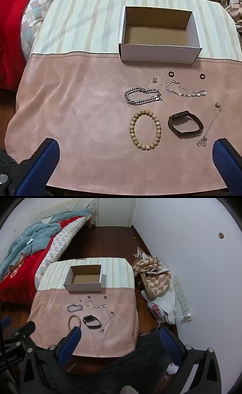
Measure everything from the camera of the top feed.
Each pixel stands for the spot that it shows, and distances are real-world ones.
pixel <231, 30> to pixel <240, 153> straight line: 35.8 centimeters
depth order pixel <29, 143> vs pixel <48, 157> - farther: Pixel <29, 143>
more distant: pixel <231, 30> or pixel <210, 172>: Pixel <231, 30>
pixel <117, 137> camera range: 37.2 centimeters
